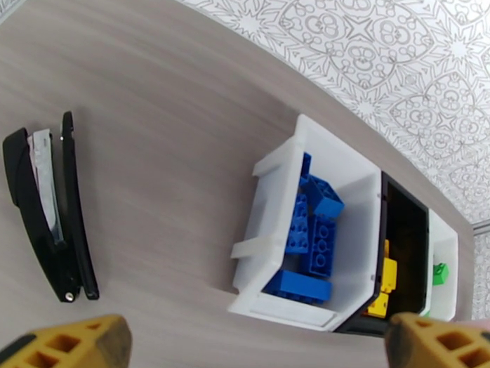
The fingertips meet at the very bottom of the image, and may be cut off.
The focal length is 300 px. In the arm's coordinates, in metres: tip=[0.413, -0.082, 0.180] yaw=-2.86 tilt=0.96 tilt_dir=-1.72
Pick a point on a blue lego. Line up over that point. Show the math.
Blue lego: at (294, 286)
Where the gripper would land: (150, 311)
Gap right in the image ≈ 0.123 m
Gap up in the image ≈ 0.027 m
Image right, in the arm's axes = (cos(yaw), sin(yaw)) = (cos(-2.86), sin(-2.86)) = (-0.961, -0.278)
Image up, in the arm's axes = (-sin(yaw), cos(yaw)) = (0.278, -0.961)
Move = gap right × image right + gap up × image up = 0.123 × (-0.961, -0.278) + 0.027 × (0.278, -0.961) = (-0.111, -0.060) m
New position = tip + move = (0.413, -0.082) + (-0.111, -0.060) = (0.302, -0.142) m
Length of the move = √((-0.111)² + (-0.060)²) = 0.126 m
Lined up before moving (within 0.02 m)? 0.126 ≥ 0.02, so no
